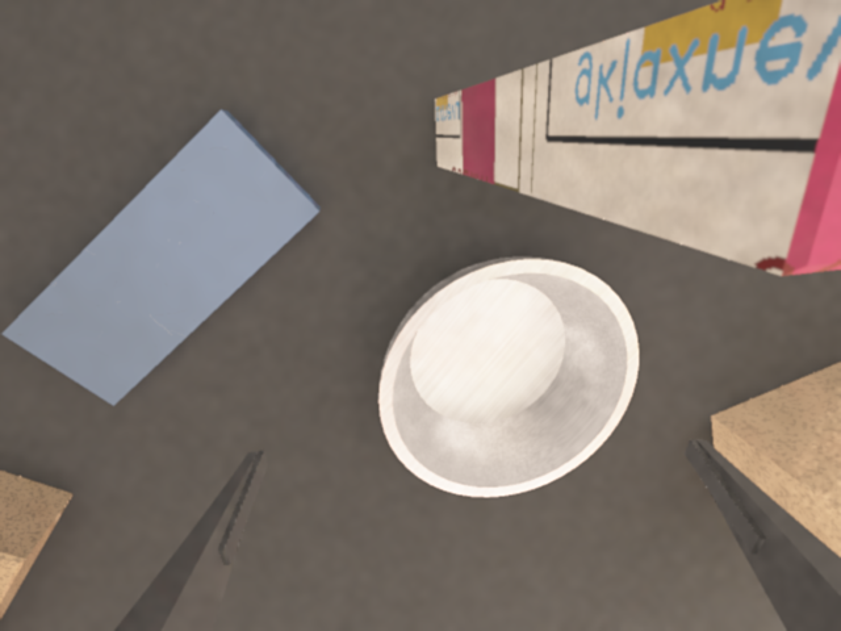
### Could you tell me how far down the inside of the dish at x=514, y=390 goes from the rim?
Around 2.2 centimeters

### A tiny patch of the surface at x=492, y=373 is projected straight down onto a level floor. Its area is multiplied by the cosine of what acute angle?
Around 0°

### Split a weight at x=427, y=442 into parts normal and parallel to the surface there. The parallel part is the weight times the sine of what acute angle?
Around 69°

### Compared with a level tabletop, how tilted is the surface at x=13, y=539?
Around 90°

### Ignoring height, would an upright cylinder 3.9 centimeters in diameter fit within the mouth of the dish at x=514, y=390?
Yes

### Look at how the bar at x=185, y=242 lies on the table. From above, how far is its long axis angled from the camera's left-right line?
Around 41°

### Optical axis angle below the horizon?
Around 66°

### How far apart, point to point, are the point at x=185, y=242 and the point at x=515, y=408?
Around 11.7 centimeters

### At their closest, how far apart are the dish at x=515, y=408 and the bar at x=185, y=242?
Around 3.6 centimeters

